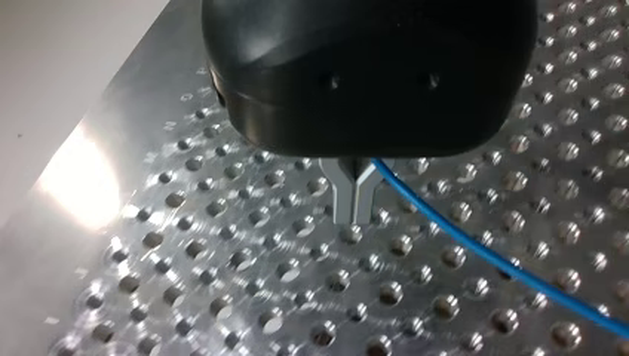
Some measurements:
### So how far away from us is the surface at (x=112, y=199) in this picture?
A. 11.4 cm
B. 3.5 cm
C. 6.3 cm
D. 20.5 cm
D. 20.5 cm

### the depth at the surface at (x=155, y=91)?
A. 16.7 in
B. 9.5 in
B. 9.5 in

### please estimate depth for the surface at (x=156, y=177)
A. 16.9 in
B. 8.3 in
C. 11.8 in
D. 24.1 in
B. 8.3 in

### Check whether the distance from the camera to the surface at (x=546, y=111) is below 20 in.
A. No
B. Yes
B. Yes

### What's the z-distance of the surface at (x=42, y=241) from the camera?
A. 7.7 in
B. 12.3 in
A. 7.7 in

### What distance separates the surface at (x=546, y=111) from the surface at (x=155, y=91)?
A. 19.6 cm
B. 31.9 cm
A. 19.6 cm

